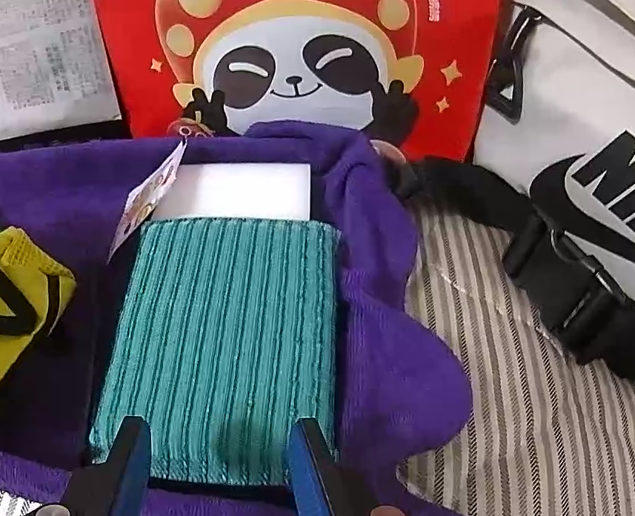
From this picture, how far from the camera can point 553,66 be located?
8.17 inches

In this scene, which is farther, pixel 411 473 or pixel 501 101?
pixel 501 101

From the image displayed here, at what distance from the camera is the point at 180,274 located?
0.179 metres

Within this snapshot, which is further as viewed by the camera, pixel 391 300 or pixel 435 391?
pixel 391 300

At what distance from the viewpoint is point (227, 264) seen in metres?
0.184

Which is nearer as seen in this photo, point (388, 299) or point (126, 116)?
point (388, 299)

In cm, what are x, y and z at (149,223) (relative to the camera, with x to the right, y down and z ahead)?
(-7.8, -1.7, 20.4)

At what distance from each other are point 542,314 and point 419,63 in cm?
15.0

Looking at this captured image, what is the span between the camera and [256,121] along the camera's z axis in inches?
10.54

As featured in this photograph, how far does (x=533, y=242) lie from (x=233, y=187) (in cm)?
16.3

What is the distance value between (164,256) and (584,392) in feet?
0.709

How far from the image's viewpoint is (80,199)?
0.891 ft

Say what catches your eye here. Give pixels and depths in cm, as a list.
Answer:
- striped bed [544,514]: 15.8 cm
- purple towel [402,343]: 17.0 cm
- white block [241,190]: 23.4 cm

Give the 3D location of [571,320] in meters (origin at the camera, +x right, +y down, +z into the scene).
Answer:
(0.134, 0.027, 0.210)

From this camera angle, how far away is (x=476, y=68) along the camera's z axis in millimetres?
237

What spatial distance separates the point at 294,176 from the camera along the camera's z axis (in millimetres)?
243

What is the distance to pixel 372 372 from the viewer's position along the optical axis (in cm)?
16.2

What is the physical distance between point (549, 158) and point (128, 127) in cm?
26.4
